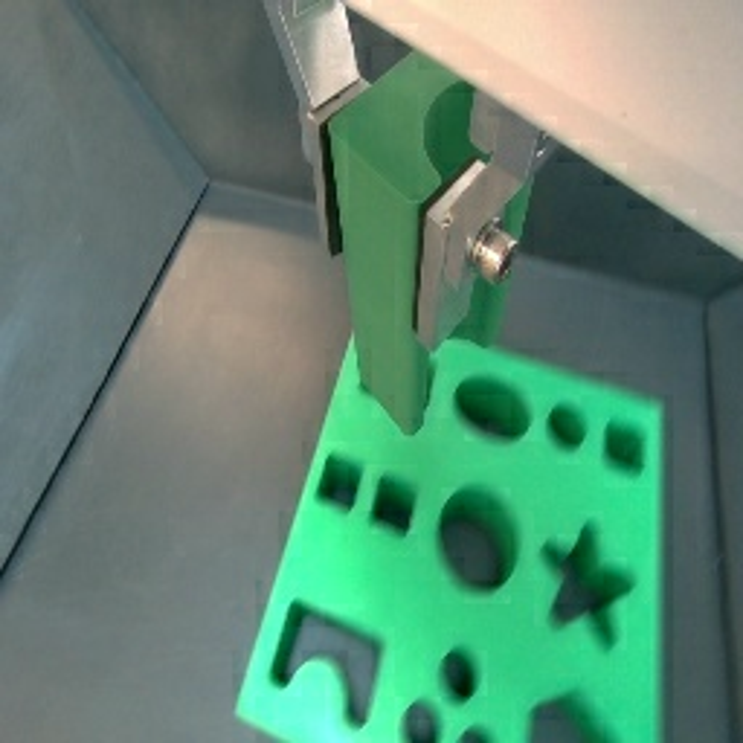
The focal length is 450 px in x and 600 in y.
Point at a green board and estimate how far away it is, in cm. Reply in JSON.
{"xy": [483, 570], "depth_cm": 33.1}
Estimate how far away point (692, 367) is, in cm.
39.2
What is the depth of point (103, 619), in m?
0.33
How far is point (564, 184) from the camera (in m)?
0.39
